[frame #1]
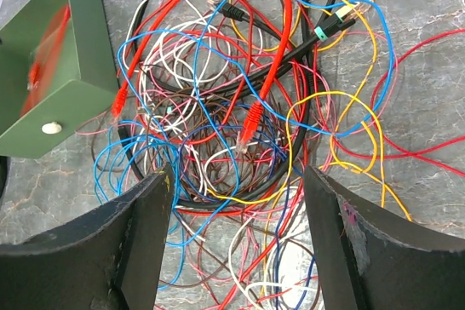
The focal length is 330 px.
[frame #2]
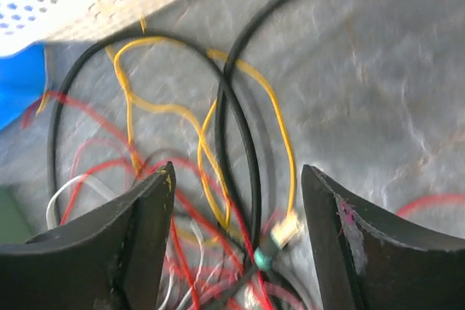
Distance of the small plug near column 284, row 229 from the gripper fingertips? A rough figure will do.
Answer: Right now, the small plug near column 284, row 229 is 5 cm from the gripper tips.
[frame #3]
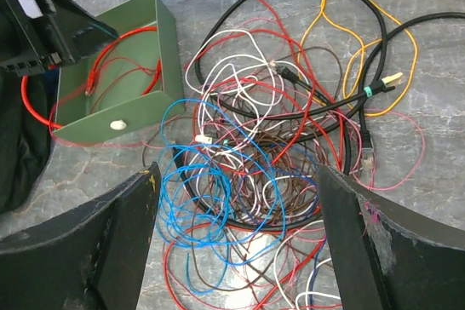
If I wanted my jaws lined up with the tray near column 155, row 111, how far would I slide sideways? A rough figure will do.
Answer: Lining my fingers up with the tray near column 155, row 111 takes a sideways move of 12 cm left.
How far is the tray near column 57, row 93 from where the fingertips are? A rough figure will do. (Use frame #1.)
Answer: From the fingertips, the distance to the tray near column 57, row 93 comes to 30 cm.
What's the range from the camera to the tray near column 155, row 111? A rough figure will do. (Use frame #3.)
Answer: The scene depth at the tray near column 155, row 111 is 47 cm.
